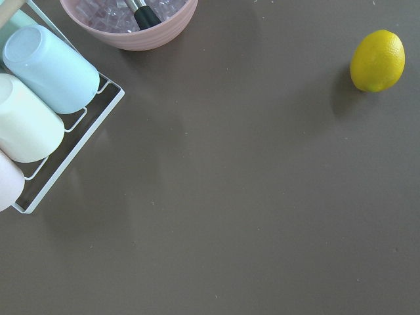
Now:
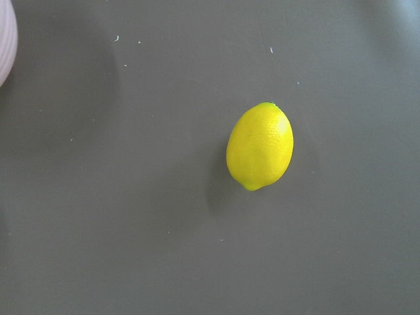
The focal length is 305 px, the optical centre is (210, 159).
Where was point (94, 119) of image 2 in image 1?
[243, 54]
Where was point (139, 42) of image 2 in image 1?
[272, 1]
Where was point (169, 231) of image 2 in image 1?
[304, 132]
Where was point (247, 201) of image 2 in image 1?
[364, 110]
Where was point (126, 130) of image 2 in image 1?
[267, 61]
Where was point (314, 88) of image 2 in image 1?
[410, 28]
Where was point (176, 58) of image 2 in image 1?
[301, 11]
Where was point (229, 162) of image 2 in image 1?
[355, 71]
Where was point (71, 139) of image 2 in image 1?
[227, 68]
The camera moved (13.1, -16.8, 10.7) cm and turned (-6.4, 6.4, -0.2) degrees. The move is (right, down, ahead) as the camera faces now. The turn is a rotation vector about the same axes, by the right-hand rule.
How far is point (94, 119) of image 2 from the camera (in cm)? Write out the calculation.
Match in image 1: (243, 54)
Lens distortion: small
With the camera's turn undone = (243, 54) rotated by (6.4, -6.4, 0.2) degrees = (210, 15)
Disparity in x = 210 - 94 = 116 px
Pixels from centre = 210 - 210 = 0 px
Depth = (focal length * move right - pixels from centre * move ahead) / disparity = (305 * 13.1 - 0 * 10.7) / 116 = (3995.5 - 0) / 116 = 3995.5 / 116 = 34.4 cm
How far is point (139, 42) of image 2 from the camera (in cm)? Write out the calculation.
Match in image 1: (272, 1)
Lens distortion: small
With the camera's turn undone = (272, 1) rotated by (6.4, -6.4, 0.2) degrees = (241, -42)
Disparity in x = 241 - 139 = 102 px
Pixels from centre = 241 - 210 = 31 px
Depth = (focal length * move right - pixels from centre * move ahead) / disparity = (305 * 13.1 - 31 * 10.7) / 102 = (3995.5 - 331.7) / 102 = 3663.8 / 102 = 35.9 cm
